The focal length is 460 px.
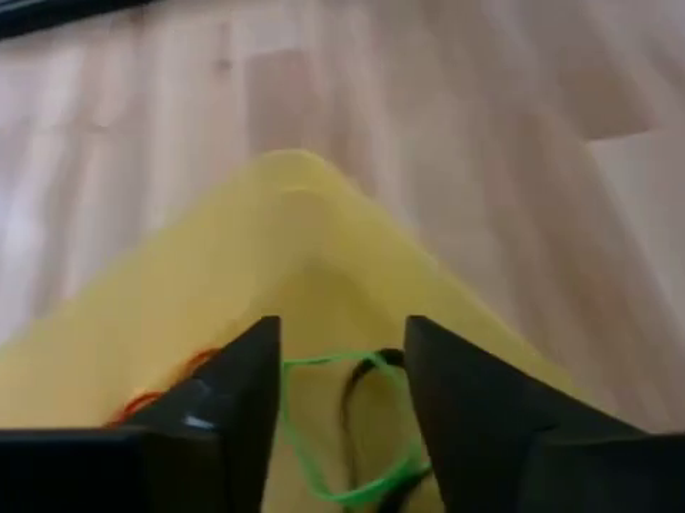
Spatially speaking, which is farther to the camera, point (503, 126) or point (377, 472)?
point (503, 126)

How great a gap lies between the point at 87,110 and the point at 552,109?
27.6cm

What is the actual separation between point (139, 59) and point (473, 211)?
24.6 centimetres

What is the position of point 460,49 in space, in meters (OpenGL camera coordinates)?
(0.066, 0.117, -0.265)

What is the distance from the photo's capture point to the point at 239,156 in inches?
9.89

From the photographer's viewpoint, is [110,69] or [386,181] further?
[110,69]

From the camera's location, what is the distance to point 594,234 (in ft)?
0.664

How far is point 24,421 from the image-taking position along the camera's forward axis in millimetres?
192

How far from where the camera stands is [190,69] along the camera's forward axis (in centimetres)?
29.2

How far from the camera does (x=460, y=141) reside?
235mm

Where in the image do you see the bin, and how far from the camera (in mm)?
(277, 244), 218 mm

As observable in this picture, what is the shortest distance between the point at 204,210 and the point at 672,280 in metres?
0.210

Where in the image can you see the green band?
(321, 426)

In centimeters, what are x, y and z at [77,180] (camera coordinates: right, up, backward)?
(-15.6, 4.5, -26.1)

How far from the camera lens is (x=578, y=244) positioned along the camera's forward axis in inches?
7.92

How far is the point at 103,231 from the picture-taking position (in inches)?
9.47

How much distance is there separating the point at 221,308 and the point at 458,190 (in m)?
0.123

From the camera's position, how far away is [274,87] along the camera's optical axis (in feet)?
0.892

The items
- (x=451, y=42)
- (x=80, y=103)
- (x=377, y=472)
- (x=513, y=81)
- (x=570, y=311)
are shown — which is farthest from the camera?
(x=80, y=103)
